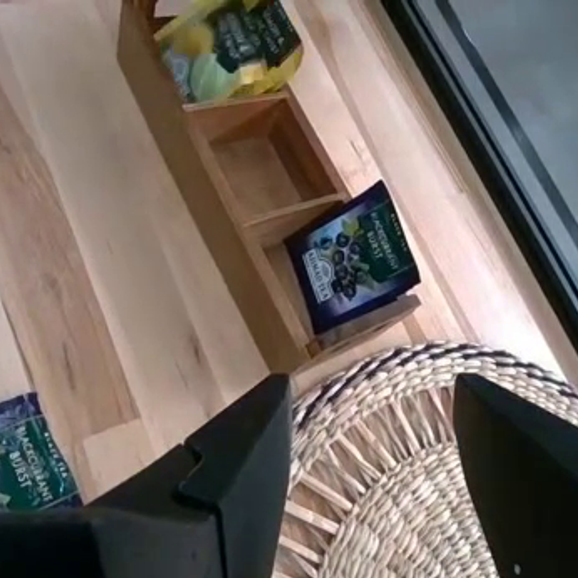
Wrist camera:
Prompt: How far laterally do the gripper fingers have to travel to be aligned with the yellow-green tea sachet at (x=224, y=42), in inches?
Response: left: 3.1 in

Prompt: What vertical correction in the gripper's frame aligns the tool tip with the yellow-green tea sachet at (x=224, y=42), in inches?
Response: up: 3.5 in

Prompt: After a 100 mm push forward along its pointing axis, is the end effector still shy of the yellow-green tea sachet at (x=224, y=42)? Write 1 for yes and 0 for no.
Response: 1

